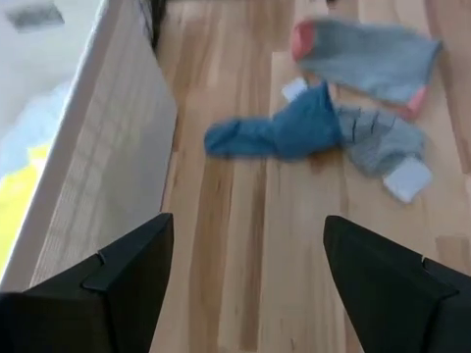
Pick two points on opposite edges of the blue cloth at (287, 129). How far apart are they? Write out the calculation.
True size ~ 15.9 cm
Edges: (220, 156), (334, 112)
Size in pixels = sqrt((334 - 220)**2 + (156 - 112)**2) = 122 px
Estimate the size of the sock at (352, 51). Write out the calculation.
True size ~ 18.7 cm
Edges: (295, 29), (427, 81)
Size in pixels = sqrt((427 - 295)**2 + (81 - 29)**2) = 142 px
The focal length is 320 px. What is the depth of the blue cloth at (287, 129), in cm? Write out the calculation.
Distance from the camera = focal length * true size / size in pixels = 320 * 15.9 / 122 = 41.7 cm
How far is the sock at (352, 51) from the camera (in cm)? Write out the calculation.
Distance from the camera = focal length * true size / size in pixels = 320 * 18.7 / 142 = 42.1 cm
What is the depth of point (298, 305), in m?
0.339
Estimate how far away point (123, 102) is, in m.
0.332
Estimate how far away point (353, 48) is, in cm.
44.2
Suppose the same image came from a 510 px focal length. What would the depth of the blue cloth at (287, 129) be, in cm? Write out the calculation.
Distance from the camera = focal length * true size / size in pixels = 510 * 15.9 / 122 = 66.5 cm
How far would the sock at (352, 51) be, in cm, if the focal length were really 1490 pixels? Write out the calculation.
Distance from the camera = focal length * true size / size in pixels = 1490 * 18.7 / 142 = 196.2 cm
